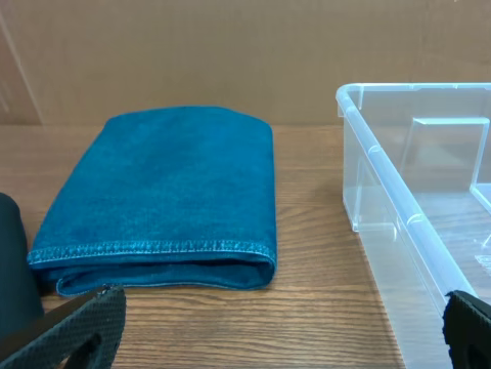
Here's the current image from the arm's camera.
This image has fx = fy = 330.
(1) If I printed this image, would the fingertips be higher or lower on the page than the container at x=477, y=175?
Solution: lower
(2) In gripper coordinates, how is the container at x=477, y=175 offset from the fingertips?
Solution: 24.5 centimeters right, 10.1 centimeters down, 31.2 centimeters forward
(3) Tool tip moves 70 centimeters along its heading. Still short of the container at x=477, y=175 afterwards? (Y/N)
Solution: N
